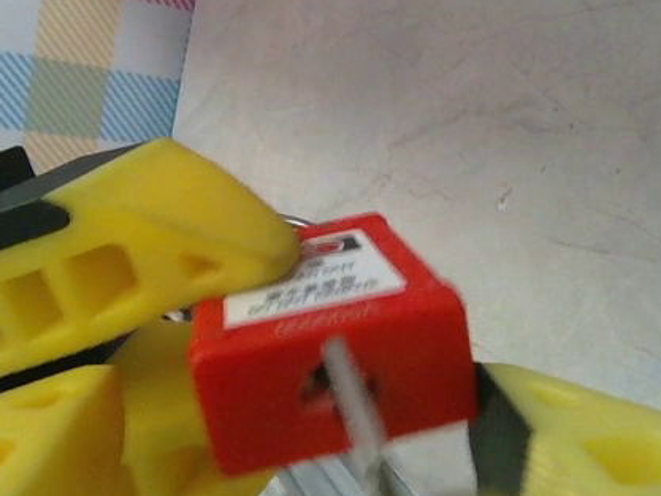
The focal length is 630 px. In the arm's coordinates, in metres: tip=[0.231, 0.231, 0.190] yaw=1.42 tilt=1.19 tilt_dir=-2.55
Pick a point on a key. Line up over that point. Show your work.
Key: at (359, 423)
Spot straight below the gripper: (294, 398)
Error right in the picture ≈ 0.018 m
Error up in the picture ≈ -0.001 m
Picture right, in the arm's axes = (cos(yaw), sin(yaw)) = (cos(1.42), sin(1.42)) = (0.150, 0.989)
Picture up, in the arm's axes = (-sin(yaw), cos(yaw)) = (-0.989, 0.150)
Move = error right × picture right + error up × picture up = 0.018 × (0.150, 0.989) + (-0.001) × (-0.989, 0.150) = (0.004, 0.018) m
Target = tip + move = (0.231, 0.231) + (0.004, 0.018) = (0.235, 0.249) m
Distance to move = √(0.004² + 0.018²) = 0.018 m
Lined up before moving (within 0.02 m)? 0.018 < 0.02, so yes
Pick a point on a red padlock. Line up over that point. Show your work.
Red padlock: at (332, 336)
Spot straight below the gripper: (294, 398)
Error right in the picture ≈ 0.016 m
Error up in the picture ≈ 0.008 m
Picture right, in the arm's axes = (cos(yaw), sin(yaw)) = (cos(1.42), sin(1.42)) = (0.150, 0.989)
Picture up, in the arm's axes = (-sin(yaw), cos(yaw)) = (-0.989, 0.150)
Move = error right × picture right + error up × picture up = 0.016 × (0.150, 0.989) + 0.008 × (-0.989, 0.150) = (-0.006, 0.017) m
Target = tip + move = (0.231, 0.231) + (-0.006, 0.017) = (0.225, 0.248) m
Distance to move = √((-0.006)² + 0.017²) = 0.018 m
Lined up before moving (within 0.02 m)? 0.018 < 0.02, so yes
